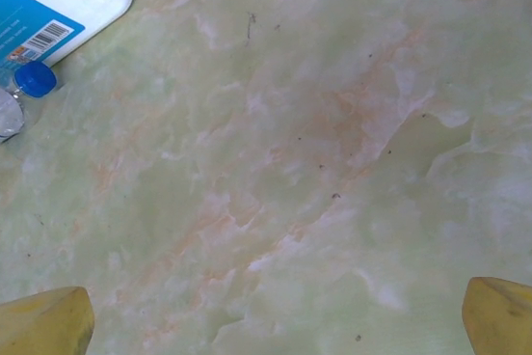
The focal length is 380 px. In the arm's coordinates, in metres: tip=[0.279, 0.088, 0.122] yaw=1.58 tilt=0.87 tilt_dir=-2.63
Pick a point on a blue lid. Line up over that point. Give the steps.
Blue lid: at (35, 79)
Going straight down, the gripper lands at: (387, 283)
Error right in the picture ≈ -0.282 m
Error up in the picture ≈ 0.176 m
Picture right, in the arm's axes = (cos(yaw), sin(yaw)) = (cos(1.58), sin(1.58)) = (-0.009, 1.000)
Picture up, in the arm's axes = (-sin(yaw), cos(yaw)) = (-1.000, -0.009)
Move = error right × picture right + error up × picture up = -0.282 × (-0.009, 1.000) + 0.176 × (-1.000, -0.009) = (-0.173, -0.284) m
Goal = tip + move = (0.279, 0.088) + (-0.173, -0.284) = (0.106, -0.196) m
Distance to move = √((-0.173)² + (-0.284)²) = 0.333 m
Lined up before the move (within 0.02 m)? 0.333 ≥ 0.02, so no
